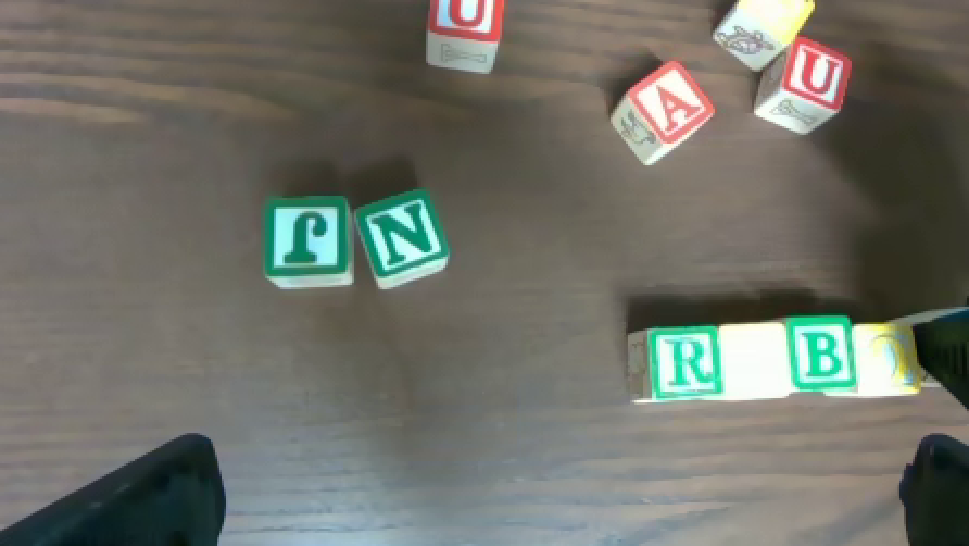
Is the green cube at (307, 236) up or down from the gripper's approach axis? down
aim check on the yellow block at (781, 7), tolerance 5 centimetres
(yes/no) No.
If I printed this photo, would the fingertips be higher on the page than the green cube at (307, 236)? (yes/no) No.
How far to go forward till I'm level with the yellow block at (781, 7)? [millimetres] 266
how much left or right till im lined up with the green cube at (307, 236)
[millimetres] left: 92
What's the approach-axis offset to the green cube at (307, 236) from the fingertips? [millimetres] 162
